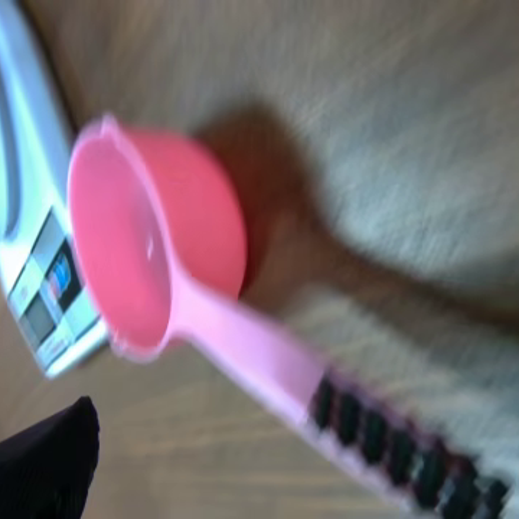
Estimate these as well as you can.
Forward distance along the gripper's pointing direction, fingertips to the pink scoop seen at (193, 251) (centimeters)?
4.7 centimeters.
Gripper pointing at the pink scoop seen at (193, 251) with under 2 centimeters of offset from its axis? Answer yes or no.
No.
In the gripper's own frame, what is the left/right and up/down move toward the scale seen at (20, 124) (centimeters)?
14.4 centimeters to the left; 3.8 centimeters up.
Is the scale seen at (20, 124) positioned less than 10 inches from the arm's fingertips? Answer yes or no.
Yes.
